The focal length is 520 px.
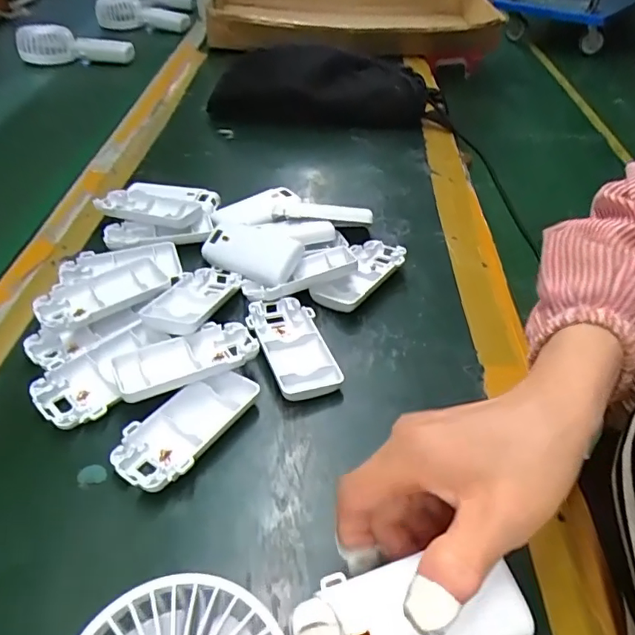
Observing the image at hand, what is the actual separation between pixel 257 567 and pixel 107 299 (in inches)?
9.39

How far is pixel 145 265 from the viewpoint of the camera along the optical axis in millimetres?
421

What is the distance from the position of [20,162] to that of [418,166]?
0.698 meters

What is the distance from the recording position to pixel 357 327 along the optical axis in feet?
1.337

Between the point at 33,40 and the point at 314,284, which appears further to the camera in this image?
the point at 33,40

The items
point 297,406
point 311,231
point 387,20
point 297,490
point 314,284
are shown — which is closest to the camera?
point 297,490

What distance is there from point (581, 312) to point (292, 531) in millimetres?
192

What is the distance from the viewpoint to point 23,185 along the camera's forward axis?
91.2 centimetres

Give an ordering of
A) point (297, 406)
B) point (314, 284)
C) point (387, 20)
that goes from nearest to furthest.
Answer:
point (297, 406), point (314, 284), point (387, 20)

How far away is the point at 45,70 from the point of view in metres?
0.923

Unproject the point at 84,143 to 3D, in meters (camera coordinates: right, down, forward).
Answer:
(-0.424, -0.317, 0.941)

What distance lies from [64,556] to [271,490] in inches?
4.45

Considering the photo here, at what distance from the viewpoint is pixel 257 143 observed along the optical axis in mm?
680

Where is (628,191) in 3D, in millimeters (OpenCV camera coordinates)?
(191, -78, 318)

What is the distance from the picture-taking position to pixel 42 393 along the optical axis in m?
0.331

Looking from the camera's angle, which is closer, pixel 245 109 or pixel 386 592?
pixel 386 592

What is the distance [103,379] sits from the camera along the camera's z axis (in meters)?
0.351

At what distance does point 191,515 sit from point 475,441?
0.566ft

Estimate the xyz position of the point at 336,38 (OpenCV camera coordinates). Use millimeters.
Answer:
(33, -485, 897)

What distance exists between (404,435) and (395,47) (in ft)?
2.901

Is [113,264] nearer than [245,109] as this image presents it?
Yes

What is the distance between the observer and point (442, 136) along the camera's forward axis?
26.66 inches

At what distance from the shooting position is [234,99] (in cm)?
69.8
